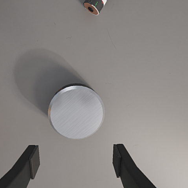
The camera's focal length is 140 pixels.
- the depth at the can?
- The depth is 20.5 cm.
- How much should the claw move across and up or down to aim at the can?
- Move 0.3 cm left and 0.7 cm up.
